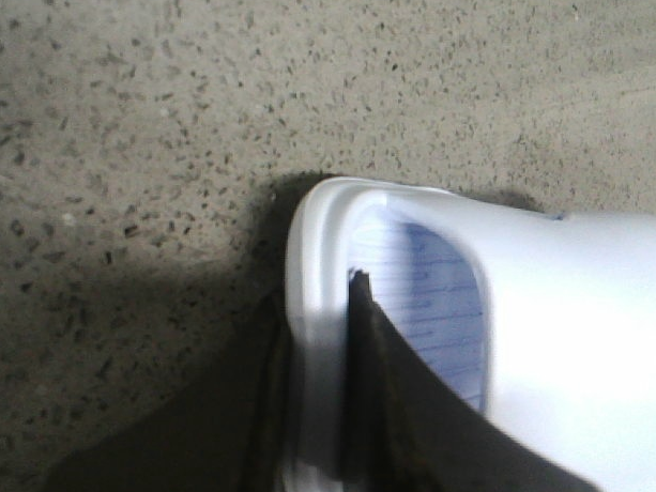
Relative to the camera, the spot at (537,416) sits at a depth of 13.6 cm.
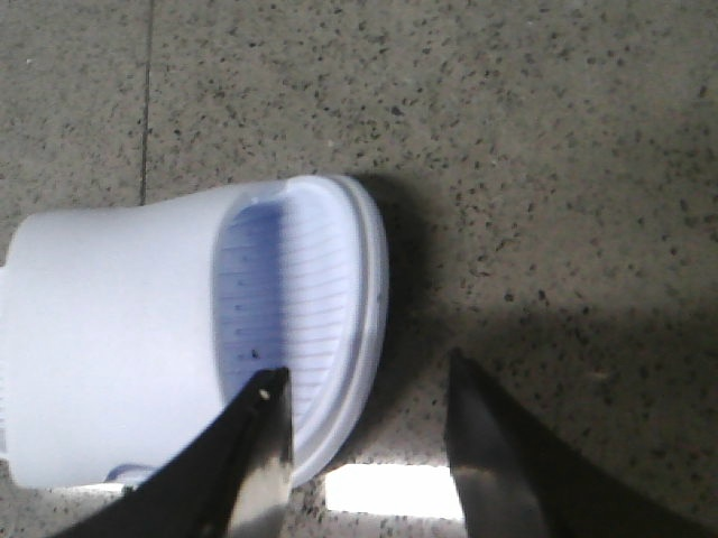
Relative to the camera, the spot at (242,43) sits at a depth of 23.5 cm.
